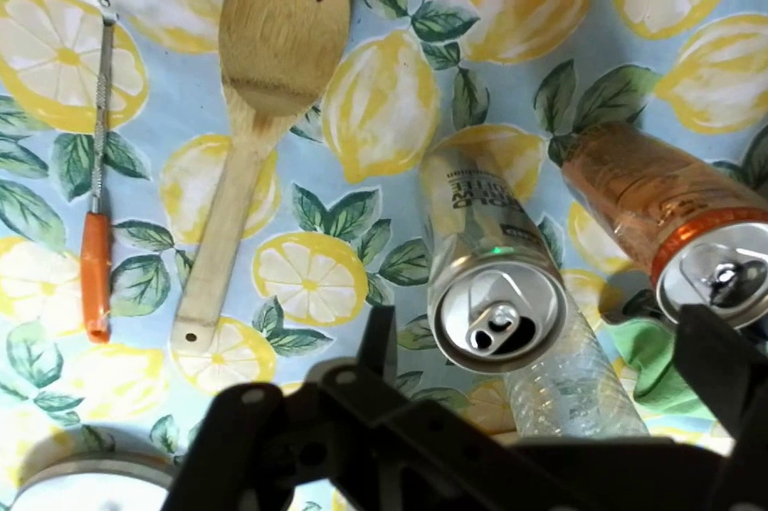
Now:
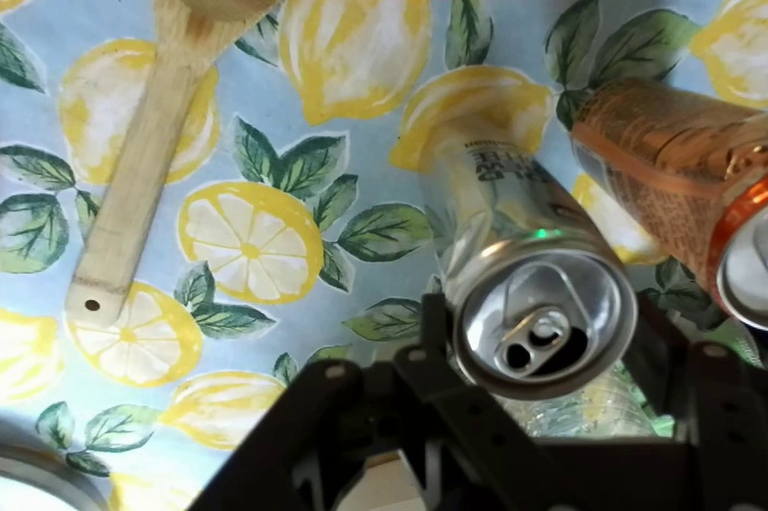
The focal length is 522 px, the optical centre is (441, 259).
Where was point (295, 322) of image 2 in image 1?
[348, 338]
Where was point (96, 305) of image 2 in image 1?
[194, 337]
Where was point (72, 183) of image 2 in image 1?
[171, 245]
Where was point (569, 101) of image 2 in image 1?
[558, 145]
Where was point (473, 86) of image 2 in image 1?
[478, 141]
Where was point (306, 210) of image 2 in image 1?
[351, 250]
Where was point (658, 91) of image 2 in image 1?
[623, 139]
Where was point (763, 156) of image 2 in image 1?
[681, 209]
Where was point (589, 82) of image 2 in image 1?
[573, 128]
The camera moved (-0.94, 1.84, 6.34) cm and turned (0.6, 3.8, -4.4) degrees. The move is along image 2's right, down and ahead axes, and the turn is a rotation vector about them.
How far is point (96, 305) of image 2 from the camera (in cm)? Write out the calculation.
In image 1: (194, 337)
Lens distortion: small
With the camera's turn undone = (194, 337) rotated by (-0.6, -3.8, 4.4) degrees = (144, 324)
Disparity in x = 144 - 96 = 48 px
Pixels from centre = 144 - 441 = -297 px
Depth = (focal length × move right - pixels from centre × move ahead) / disparity = (522 × (-0.94) - (-297) × 6.34) / 48 = (-490.68 - (-1882.98)) / 48 = 1392.3 / 48 = 29.0 cm
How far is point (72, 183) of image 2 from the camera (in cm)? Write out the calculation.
In image 1: (171, 245)
Lens distortion: small
With the camera's turn undone = (171, 245) rotated by (-0.6, -3.8, 4.4) degrees = (127, 227)
Disparity in x = 127 - 72 = 55 px
Pixels from centre = 127 - 441 = -314 px
Depth = (focal length × move right - pixels from centre × move ahead) / disparity = (522 × (-0.94) - (-314) × 6.34) / 55 = (-490.68 - (-1990.76)) / 55 = 1500.08 / 55 = 27.3 cm
